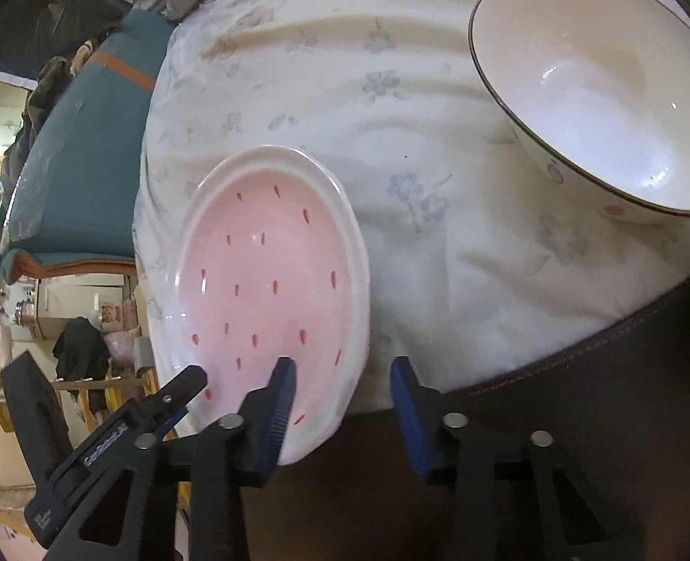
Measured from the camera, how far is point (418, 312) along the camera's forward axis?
130 mm

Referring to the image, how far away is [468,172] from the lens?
0.387 ft

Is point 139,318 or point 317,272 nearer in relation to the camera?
point 317,272

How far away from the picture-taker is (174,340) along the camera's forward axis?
0.23m

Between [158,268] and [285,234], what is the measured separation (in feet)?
0.61

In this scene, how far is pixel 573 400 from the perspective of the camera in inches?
3.37

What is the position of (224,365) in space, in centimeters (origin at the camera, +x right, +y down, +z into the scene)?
(-8.9, 6.2, 20.0)

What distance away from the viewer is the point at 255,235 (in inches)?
7.64

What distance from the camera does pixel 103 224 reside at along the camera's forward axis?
287 mm

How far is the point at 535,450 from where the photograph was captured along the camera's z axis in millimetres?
58

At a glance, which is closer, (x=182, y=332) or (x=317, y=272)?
(x=317, y=272)

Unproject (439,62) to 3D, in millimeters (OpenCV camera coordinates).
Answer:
(52, -120, 124)

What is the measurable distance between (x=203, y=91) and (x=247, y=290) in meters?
0.26

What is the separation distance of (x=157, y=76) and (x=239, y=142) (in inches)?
21.62

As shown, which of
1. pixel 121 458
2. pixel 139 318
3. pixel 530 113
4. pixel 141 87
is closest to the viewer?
pixel 121 458

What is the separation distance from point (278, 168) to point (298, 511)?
22.9cm

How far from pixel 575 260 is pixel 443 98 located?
0.10 m

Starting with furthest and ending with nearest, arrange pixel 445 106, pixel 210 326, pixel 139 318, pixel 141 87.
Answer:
pixel 139 318 → pixel 141 87 → pixel 210 326 → pixel 445 106

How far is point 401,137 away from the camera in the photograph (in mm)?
138

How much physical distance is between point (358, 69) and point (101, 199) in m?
0.37

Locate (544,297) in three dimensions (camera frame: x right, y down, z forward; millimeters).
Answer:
(79, 6, 98)

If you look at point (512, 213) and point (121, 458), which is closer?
point (121, 458)

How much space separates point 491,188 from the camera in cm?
11.2
